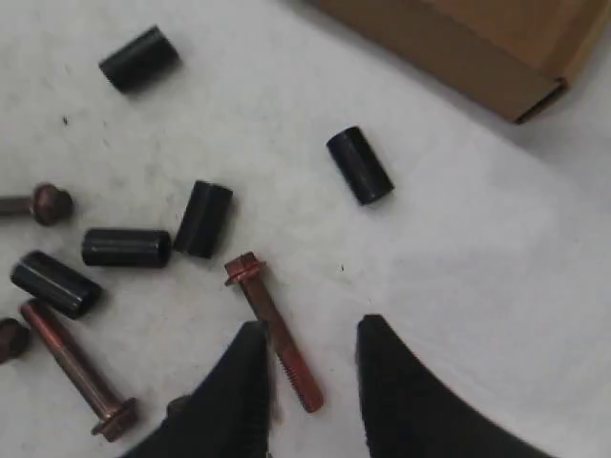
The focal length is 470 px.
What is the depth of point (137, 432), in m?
0.206
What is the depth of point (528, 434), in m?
0.204
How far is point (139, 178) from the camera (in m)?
0.215
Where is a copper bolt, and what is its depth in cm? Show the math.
Pixel: (50, 204)
Edge pixels: (36, 186), (36, 221)
Apparent size = 221 - 186 = 35 px
Actual size ≈ 1.5 cm
Depth = focal length · actual size / apparent size = 470 · 1.5 / 35 = 20.1 cm
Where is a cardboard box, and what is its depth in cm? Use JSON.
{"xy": [514, 54], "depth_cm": 17.1}
